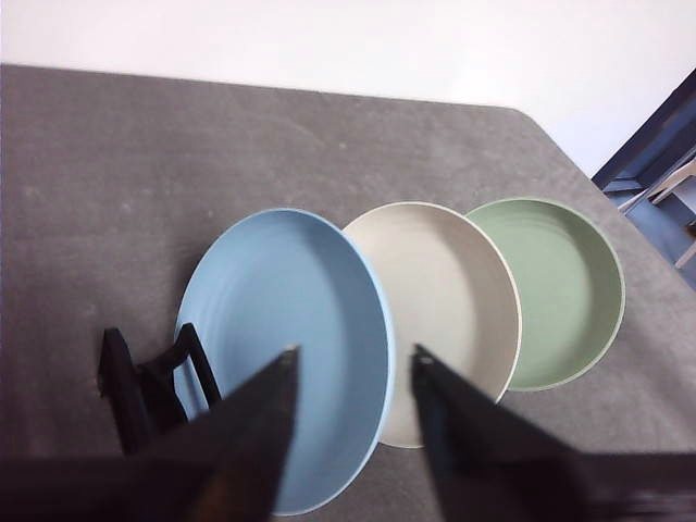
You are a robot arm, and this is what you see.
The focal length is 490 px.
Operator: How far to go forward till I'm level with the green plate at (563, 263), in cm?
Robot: About 35.5 centimeters
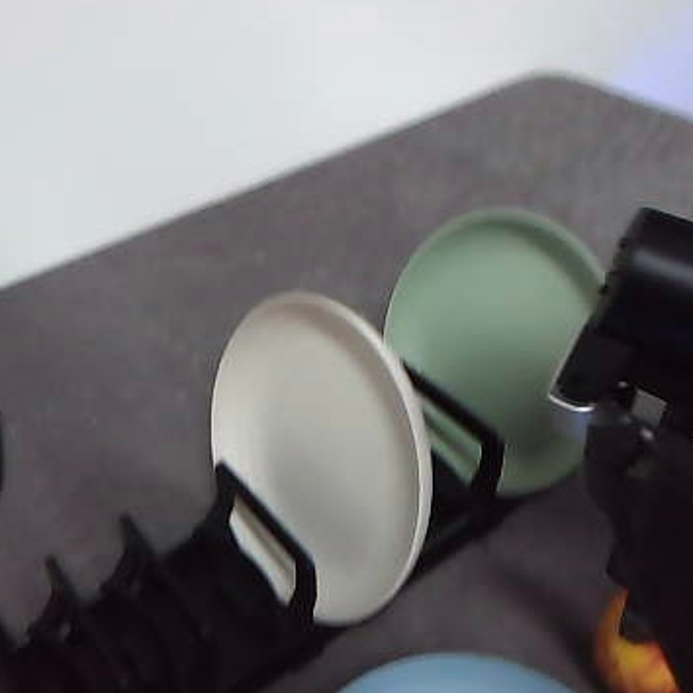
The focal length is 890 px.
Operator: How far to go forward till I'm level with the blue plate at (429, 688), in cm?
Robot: About 28.1 centimeters
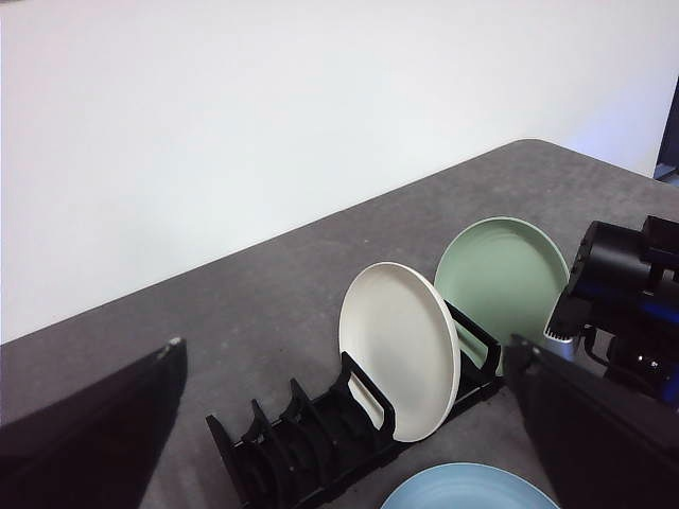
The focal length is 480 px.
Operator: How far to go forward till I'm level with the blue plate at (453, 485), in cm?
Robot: About 27.5 centimeters
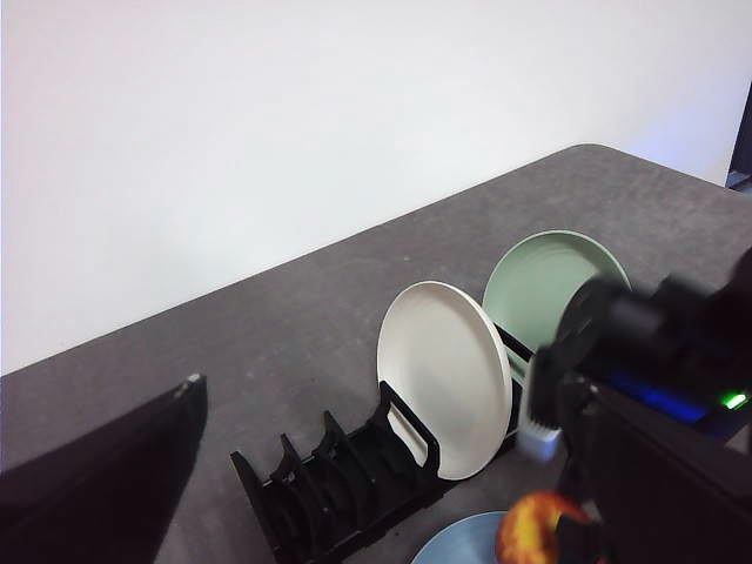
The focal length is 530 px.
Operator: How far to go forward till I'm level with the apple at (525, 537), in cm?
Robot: About 16.0 centimeters
